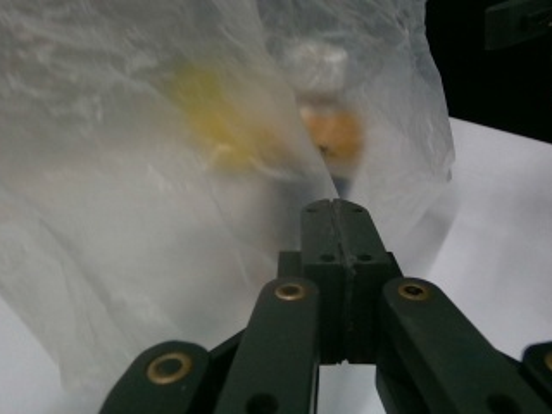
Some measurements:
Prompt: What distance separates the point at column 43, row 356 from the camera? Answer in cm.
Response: 23.5

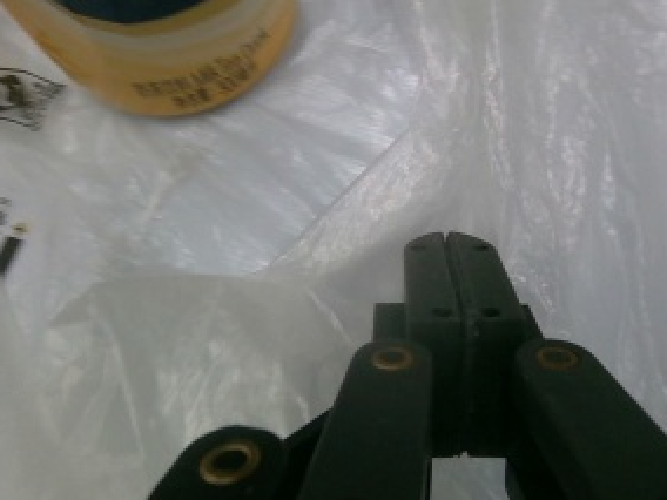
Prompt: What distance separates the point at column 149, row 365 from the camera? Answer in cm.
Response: 10.1

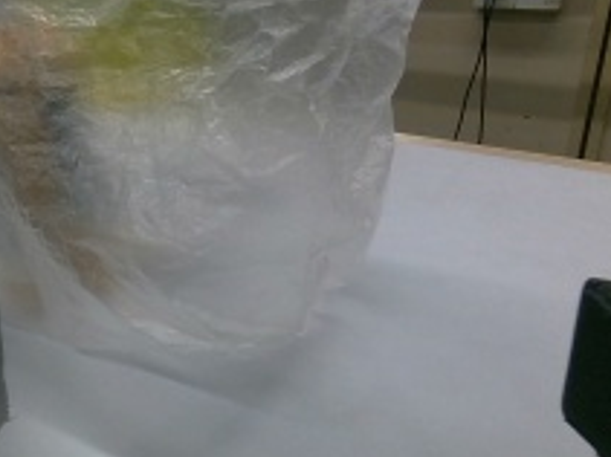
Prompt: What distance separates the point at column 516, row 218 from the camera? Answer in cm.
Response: 38.1

